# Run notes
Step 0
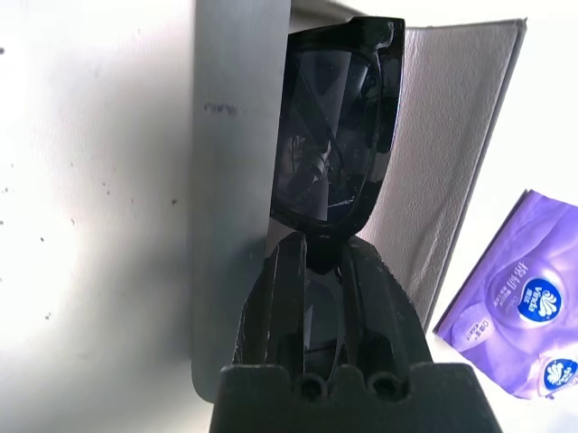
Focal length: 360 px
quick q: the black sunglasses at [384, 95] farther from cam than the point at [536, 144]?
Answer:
no
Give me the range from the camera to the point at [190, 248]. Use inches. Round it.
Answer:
5 in
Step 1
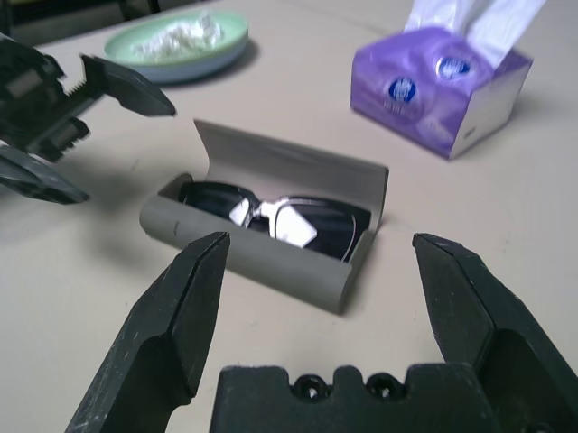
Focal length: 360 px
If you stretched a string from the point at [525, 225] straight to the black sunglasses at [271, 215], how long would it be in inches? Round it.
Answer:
7 in
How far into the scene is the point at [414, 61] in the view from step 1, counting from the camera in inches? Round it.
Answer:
11 in
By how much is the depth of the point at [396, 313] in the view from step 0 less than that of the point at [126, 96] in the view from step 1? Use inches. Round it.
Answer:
6 in
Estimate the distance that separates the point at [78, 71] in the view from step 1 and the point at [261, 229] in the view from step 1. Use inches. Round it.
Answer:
16 in
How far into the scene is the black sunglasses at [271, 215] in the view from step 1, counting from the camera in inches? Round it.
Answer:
10 in
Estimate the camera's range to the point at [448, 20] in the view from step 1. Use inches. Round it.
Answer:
11 in
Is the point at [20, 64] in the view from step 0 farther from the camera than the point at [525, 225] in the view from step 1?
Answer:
no
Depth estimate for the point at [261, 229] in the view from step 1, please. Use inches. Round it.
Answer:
9 in
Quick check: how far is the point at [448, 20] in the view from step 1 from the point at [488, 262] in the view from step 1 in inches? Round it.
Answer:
8 in
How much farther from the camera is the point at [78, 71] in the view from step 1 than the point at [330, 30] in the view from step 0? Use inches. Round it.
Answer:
14 in
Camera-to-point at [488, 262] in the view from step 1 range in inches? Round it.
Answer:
9 in
